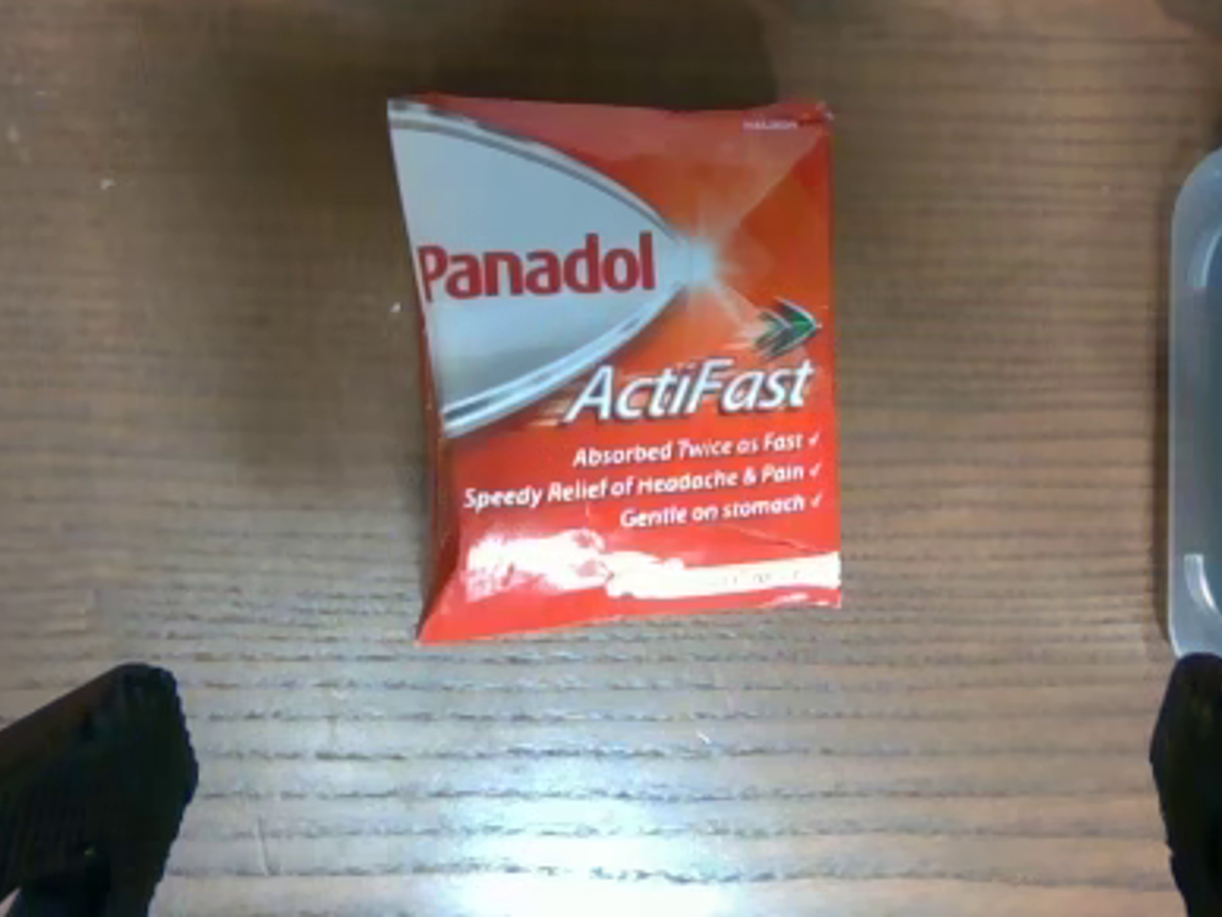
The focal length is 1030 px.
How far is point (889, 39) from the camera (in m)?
0.197
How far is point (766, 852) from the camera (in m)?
0.196
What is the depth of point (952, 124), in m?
0.199
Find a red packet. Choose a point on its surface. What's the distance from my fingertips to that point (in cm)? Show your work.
Where the fingertips would meet: pixel (636, 713), depth ≈ 9.5 cm
Red packet: pixel (615, 225), depth ≈ 15.4 cm
Ahead = object depth − fingertip depth = 15.4 − 9.5 = 5.9 cm
Right of the fingertips ≈ -0.4 cm
Down from the fingertips ≈ -5.3 cm
Straight-line distance = √(ahead² + right² + down²) = √(5.9² + (-0.4)² + (-5.3)²) = 7.9 cm
